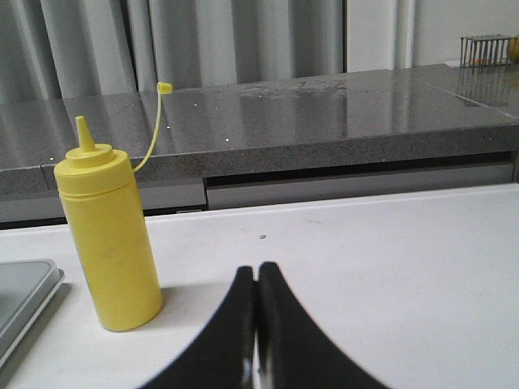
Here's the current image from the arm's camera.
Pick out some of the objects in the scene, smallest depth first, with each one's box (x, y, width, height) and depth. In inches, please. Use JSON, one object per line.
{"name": "yellow squeeze bottle", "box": [54, 117, 108, 214], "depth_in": 13.1}
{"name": "black wire basket", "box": [460, 34, 56, 33], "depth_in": 40.2}

